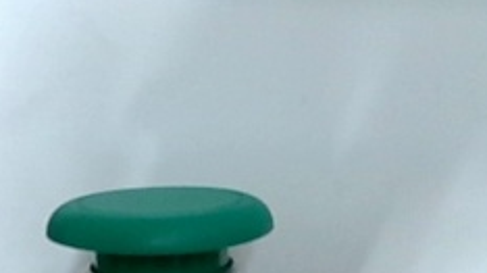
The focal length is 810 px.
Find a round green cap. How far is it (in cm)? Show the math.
Location: (161, 221)
Edges: (53, 237), (257, 237)
Size in the image = 257 − 53 = 204 px
Real size ≈ 3.2 cm
Depth = focal length × real size ÷ size in the image = 810 × 3.2 ÷ 204 = 12.7 cm
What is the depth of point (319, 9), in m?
0.241
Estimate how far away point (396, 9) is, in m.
0.242
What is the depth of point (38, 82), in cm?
23.8
